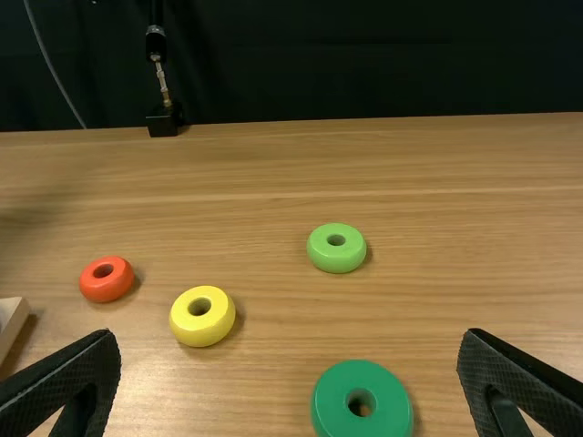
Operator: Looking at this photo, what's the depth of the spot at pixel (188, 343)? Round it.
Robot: about 0.25 m
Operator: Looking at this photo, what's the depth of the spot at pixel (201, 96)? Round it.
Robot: about 0.66 m
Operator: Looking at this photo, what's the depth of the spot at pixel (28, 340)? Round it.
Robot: about 0.27 m
